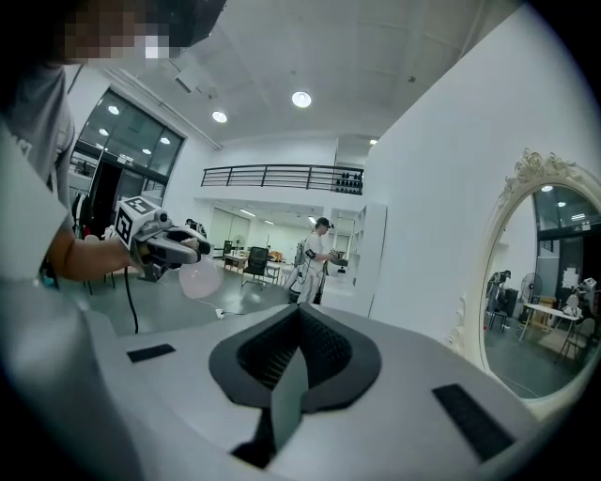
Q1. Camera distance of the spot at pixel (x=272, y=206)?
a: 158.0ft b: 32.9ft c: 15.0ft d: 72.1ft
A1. c

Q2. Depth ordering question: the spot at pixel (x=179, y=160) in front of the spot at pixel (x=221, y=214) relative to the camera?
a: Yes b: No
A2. a

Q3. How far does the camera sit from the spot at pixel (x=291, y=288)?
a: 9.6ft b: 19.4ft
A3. a

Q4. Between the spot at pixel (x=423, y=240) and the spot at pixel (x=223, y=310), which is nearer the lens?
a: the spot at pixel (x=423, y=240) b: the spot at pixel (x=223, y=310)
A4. a

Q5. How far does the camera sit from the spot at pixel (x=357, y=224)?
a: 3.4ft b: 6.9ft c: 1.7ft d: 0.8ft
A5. b

